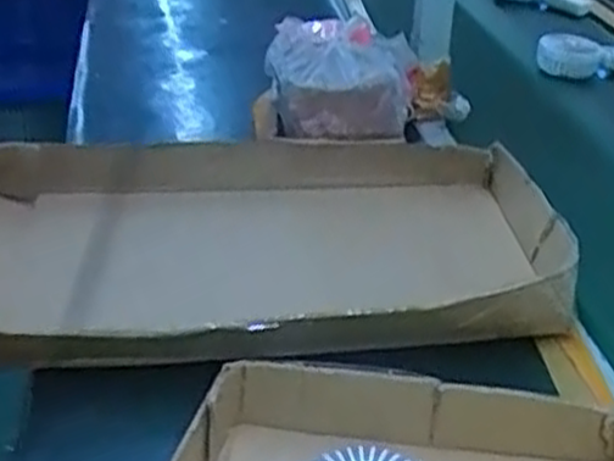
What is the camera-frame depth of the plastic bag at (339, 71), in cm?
108.2
